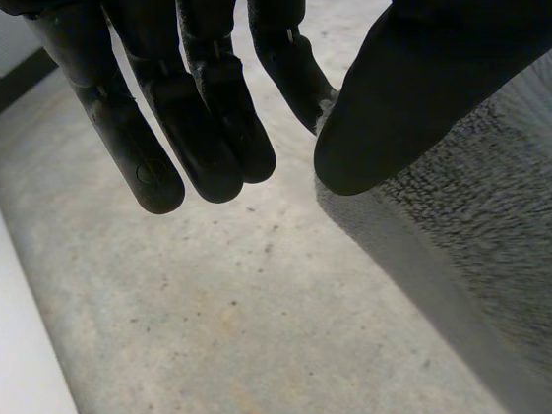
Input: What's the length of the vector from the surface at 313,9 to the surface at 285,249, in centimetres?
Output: 64 centimetres.
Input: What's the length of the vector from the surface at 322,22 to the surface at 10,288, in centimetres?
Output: 88 centimetres.
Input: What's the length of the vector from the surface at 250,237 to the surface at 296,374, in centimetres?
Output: 24 centimetres.
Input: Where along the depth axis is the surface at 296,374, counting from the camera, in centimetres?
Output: 54 centimetres.
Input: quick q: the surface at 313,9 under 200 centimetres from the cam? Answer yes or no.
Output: Yes.
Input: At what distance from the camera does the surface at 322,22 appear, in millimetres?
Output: 911 millimetres.
